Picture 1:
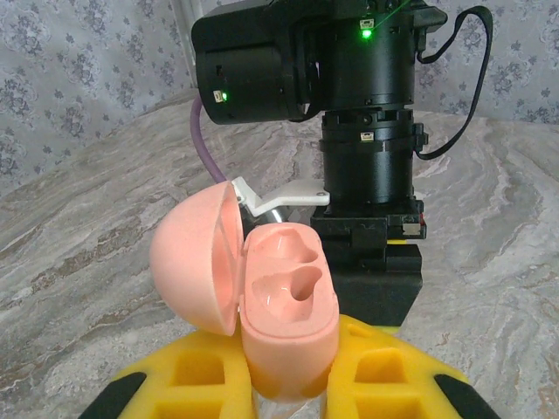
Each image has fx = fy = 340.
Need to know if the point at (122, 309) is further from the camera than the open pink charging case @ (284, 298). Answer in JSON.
{"answer": true}

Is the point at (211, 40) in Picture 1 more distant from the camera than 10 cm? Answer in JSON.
{"answer": true}

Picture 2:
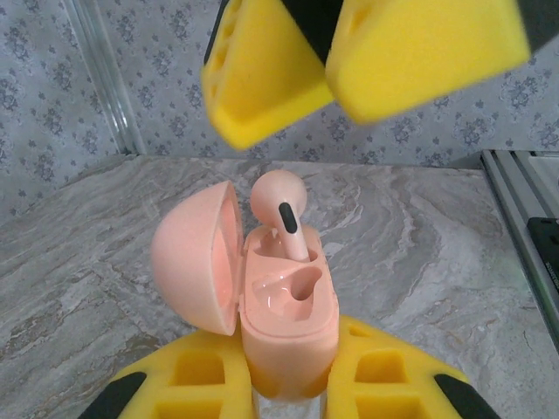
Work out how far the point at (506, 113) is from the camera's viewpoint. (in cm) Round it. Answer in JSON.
{"answer_cm": 55}

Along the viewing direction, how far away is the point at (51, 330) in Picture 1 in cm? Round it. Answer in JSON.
{"answer_cm": 29}

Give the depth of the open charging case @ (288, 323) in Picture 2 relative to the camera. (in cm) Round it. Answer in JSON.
{"answer_cm": 6}

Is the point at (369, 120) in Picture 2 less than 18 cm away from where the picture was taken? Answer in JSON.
{"answer": true}

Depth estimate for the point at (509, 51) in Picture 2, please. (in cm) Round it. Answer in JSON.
{"answer_cm": 7}

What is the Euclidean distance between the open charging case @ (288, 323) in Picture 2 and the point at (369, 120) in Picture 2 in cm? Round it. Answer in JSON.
{"answer_cm": 5}

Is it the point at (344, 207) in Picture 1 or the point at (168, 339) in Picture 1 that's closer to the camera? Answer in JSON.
{"answer": "point at (344, 207) in Picture 1"}

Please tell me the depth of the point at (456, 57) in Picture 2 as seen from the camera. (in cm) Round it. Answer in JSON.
{"answer_cm": 7}

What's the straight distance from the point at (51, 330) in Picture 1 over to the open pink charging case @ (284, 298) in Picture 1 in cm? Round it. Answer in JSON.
{"answer_cm": 30}

